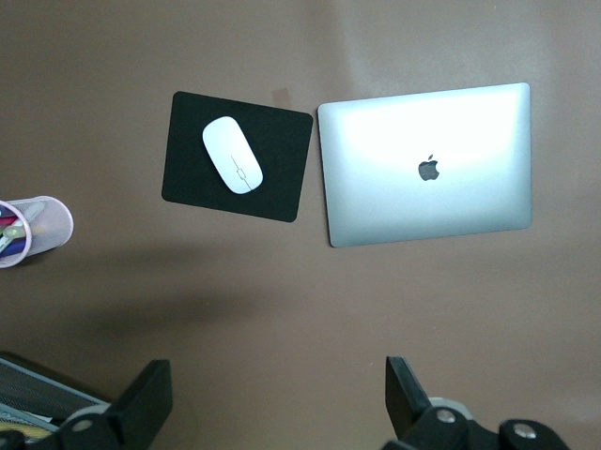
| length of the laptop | 12 in |
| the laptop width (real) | 8 in |
